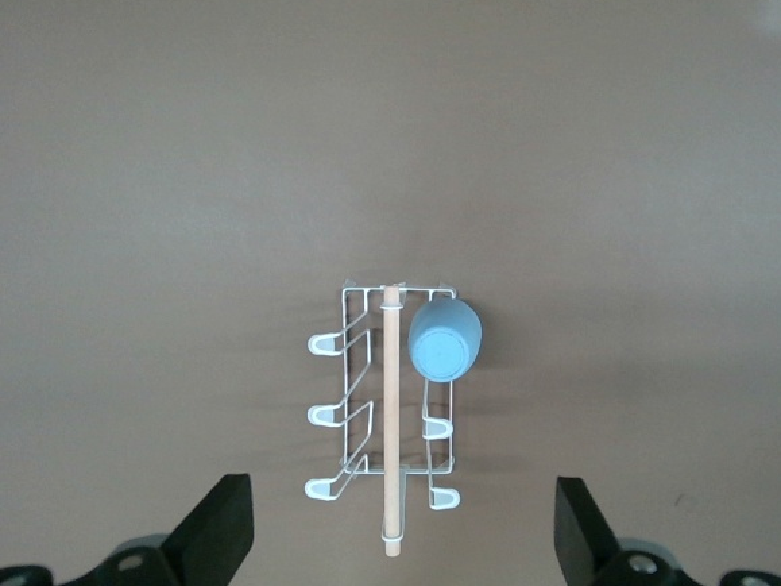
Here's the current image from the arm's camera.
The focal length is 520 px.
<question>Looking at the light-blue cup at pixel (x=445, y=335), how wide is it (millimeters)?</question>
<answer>70 millimeters</answer>
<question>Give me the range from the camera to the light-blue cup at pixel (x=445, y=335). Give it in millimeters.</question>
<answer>475 millimeters</answer>
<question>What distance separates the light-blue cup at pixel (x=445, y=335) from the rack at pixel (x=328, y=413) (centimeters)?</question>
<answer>13.3 centimeters</answer>
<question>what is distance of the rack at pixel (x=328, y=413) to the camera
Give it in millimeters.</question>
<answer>490 millimeters</answer>
